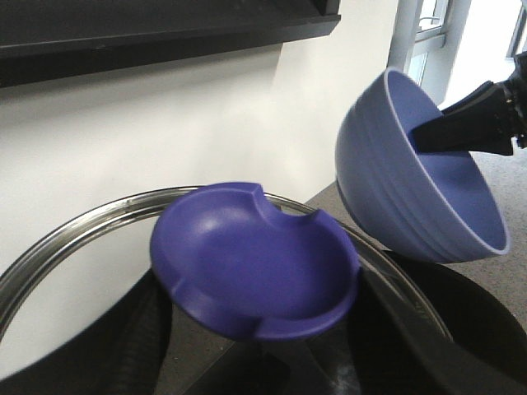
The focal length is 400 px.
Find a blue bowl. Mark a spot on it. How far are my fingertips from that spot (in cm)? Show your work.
Where the fingertips would meet: pixel (262, 296), depth ≈ 11.6 cm
Blue bowl: pixel (258, 271), depth ≈ 12.3 cm
Forward = object depth - fingertip depth = 12.3 - 11.6 = 0.7 cm
Right of the fingertips ≈ -0.1 cm
Down from the fingertips ≈ -0.6 cm
Total distance = sqrt(forward^2 + right^2 + down^2) = sqrt(0.7^2 + (-0.1)^2 + (-0.6)^2) = 0.9 cm
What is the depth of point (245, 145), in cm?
52.4
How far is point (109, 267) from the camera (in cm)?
39.6
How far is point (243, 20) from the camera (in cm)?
35.5
